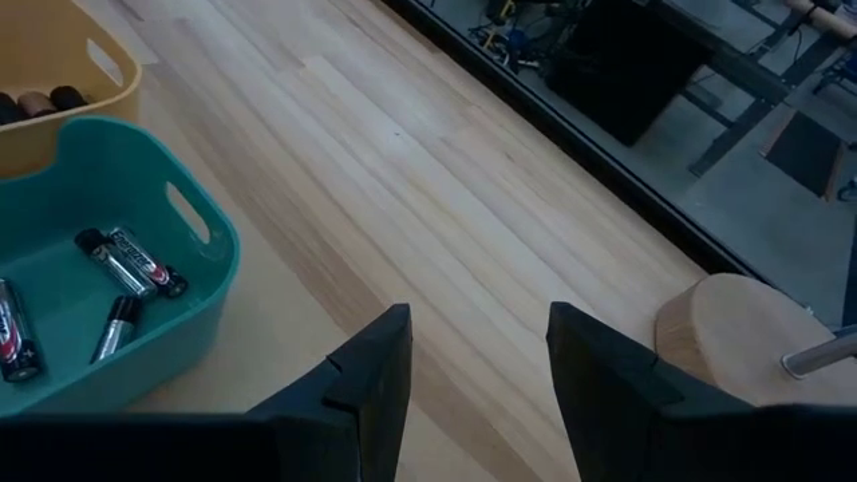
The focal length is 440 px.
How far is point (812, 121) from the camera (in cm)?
289.8
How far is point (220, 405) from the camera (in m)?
0.183
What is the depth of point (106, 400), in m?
0.147
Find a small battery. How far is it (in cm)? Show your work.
Pixel: (170, 283)
Edges: (110, 231), (183, 294)
Span in pixels = √((183 − 110)² + (294 − 231)²) = 96 px
Real span ≈ 4.6 cm
Depth = focal length × real span ÷ span in pixels = 440 × 4.6 ÷ 96 = 21.1 cm
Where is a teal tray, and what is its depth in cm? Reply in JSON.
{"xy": [102, 188], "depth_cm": 19.3}
